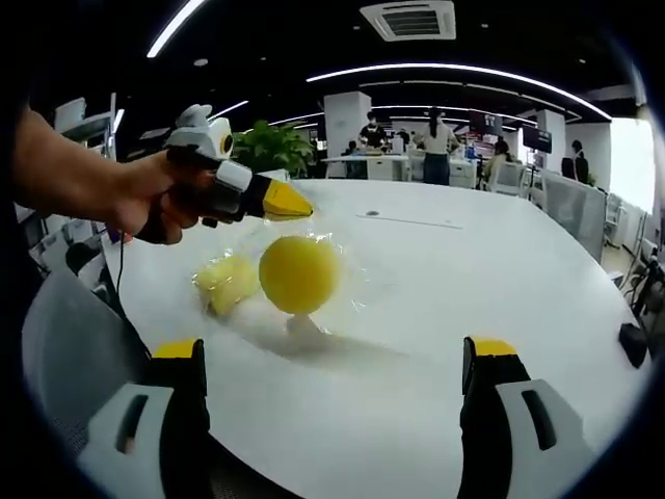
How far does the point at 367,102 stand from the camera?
5.040m

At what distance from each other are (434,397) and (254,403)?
0.547ft

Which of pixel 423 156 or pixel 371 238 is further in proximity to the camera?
pixel 423 156

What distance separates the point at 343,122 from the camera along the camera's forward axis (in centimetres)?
507.2

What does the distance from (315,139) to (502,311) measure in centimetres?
612.5

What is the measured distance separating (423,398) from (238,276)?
0.905 feet

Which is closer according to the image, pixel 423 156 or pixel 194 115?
pixel 194 115

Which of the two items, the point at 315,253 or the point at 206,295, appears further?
the point at 206,295

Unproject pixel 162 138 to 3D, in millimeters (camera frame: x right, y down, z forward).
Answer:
(-4688, -2908, 4064)

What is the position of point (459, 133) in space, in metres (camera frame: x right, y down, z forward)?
(3.648, -3.244, 4.998)

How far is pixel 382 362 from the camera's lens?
0.643ft

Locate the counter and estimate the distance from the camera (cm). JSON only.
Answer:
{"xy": [447, 281], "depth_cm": 30.5}

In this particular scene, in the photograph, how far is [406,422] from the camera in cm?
13.1

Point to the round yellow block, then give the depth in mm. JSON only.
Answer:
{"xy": [298, 273], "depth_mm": 198}

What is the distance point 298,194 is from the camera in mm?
205

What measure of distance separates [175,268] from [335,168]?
4.939 metres

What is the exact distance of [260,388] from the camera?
6.76 inches

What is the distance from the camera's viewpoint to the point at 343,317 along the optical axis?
26.2 centimetres

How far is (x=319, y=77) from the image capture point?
11.137 feet

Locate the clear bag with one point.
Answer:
[343,272]
